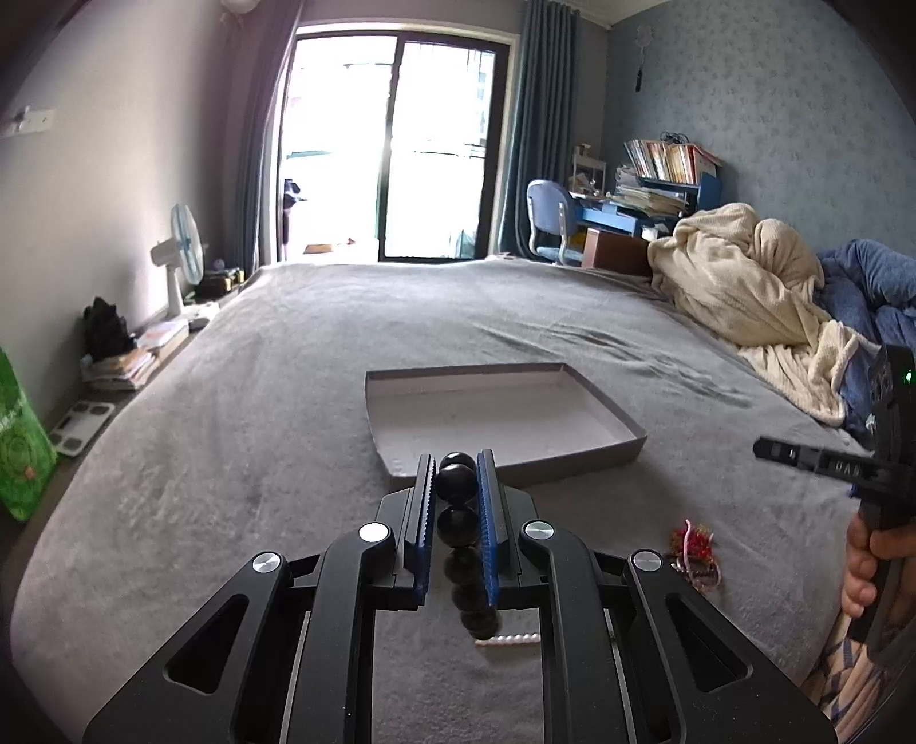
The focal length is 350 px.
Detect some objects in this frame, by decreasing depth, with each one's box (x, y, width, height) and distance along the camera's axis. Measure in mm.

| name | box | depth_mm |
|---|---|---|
| blue chair | [527, 180, 56, 86] | 1477 |
| white electric fan | [151, 204, 68, 126] | 1218 |
| shallow gray box | [366, 363, 280, 125] | 429 |

